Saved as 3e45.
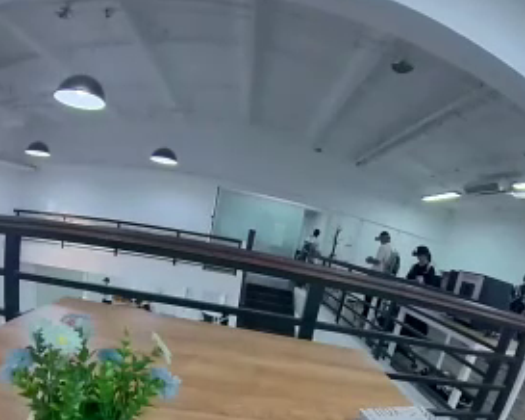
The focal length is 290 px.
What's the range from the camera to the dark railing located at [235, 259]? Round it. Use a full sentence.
From the look of it, the dark railing located at [235, 259] is 1.0 meters from the camera.
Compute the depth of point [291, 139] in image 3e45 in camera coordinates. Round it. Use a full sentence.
The distance from the camera to point [291, 139] in image 3e45 is 5.9 meters.
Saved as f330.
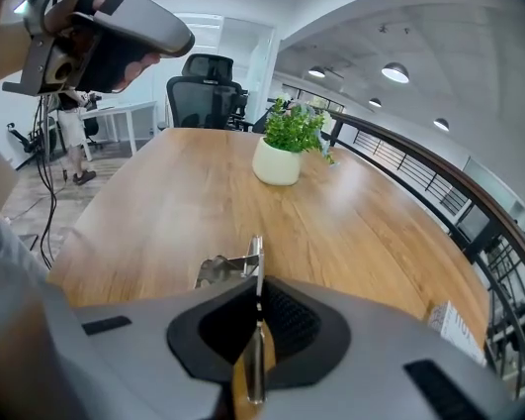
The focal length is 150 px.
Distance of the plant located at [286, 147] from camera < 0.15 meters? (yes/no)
no
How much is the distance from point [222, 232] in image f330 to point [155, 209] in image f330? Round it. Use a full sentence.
The actual distance between point [222, 232] in image f330 and point [155, 209] in image f330 is close to 0.1 meters.
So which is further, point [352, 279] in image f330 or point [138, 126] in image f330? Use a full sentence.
Measured from the camera, the farther of point [352, 279] in image f330 and point [138, 126] in image f330 is point [138, 126] in image f330.
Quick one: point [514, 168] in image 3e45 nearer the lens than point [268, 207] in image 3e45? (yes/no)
yes
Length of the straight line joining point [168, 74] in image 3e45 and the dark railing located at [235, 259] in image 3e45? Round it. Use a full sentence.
The estimated distance from the dark railing located at [235, 259] in image 3e45 to point [168, 74] in image 3e45 is 4.4 meters.
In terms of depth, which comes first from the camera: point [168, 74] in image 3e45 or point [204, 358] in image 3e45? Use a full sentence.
Between point [168, 74] in image 3e45 and point [204, 358] in image 3e45, the one that comes first in depth is point [204, 358] in image 3e45.
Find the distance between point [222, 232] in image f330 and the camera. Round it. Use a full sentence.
Point [222, 232] in image f330 appears at a camera distance of 0.2 meters.
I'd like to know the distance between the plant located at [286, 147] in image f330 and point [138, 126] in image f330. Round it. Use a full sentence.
Measured point to point, the plant located at [286, 147] in image f330 and point [138, 126] in image f330 are 3.3 meters apart.
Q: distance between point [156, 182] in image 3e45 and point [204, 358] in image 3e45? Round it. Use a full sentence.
As the crow flies, point [156, 182] in image 3e45 to point [204, 358] in image 3e45 is 5.6 meters.
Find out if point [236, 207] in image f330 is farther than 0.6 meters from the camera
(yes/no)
no
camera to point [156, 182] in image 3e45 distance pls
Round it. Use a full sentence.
From the lens, point [156, 182] in image 3e45 is about 5.8 meters away.
